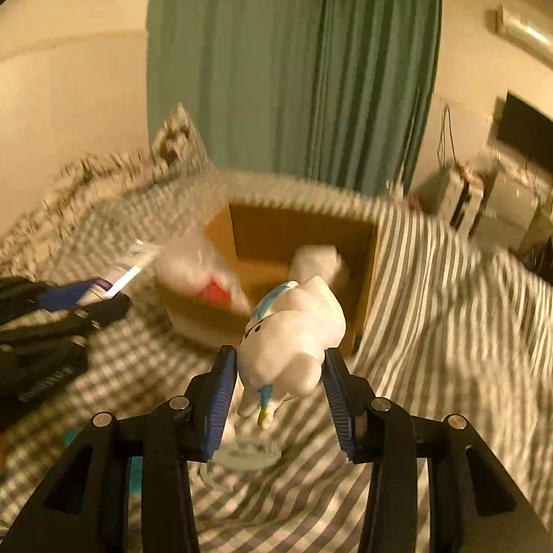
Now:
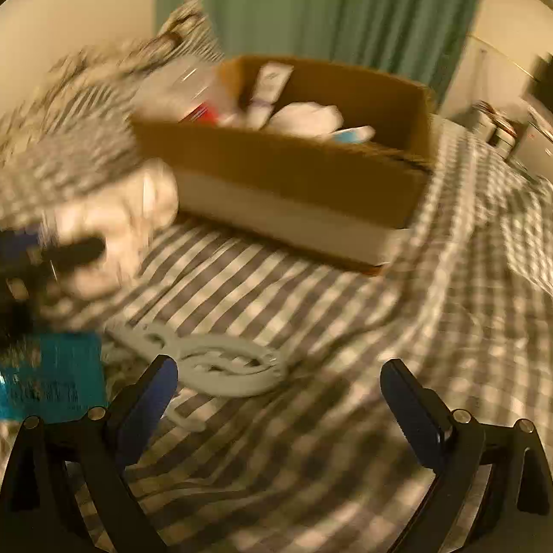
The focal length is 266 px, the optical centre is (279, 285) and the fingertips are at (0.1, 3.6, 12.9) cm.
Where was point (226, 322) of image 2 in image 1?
[241, 425]
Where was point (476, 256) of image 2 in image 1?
[422, 352]
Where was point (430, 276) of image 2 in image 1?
[378, 381]
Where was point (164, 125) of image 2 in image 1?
[186, 297]
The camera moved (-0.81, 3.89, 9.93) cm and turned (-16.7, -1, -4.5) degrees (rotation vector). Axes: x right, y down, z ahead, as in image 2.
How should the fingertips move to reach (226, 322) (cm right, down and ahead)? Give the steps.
Same point in image 1: (241, 425)
Lens distortion: too large to triangulate
Depth ≈ 17.7 cm
Right of the camera = (x - centre x) * depth / focal length = (226 - 279) * 17.7 / 266 = -3.5 cm
Down from the camera = (y - centre y) * depth / focal length = (322 - 285) * 17.7 / 266 = 2.5 cm
Offset = (right, down, depth) - fingertips = (-3.5, 2.5, 17.7) - (0.1, 3.6, 12.9) = (-3.6, -1.1, 4.8) cm
If I closed now, would that point be between the fingertips? no
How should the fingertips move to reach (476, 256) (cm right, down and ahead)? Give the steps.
Same point in image 1: (422, 352)
Lens distortion: too large to triangulate
Depth ≈ 20.4 cm
Right of the camera ≈ 19.0 cm
Down from the camera ≈ -2.8 cm
Offset = (right, down, depth) - fingertips = (19.0, -2.8, 20.4) - (0.1, 3.6, 12.9) = (18.9, -6.4, 7.5) cm
If I closed now, would that point be between the fingertips? no
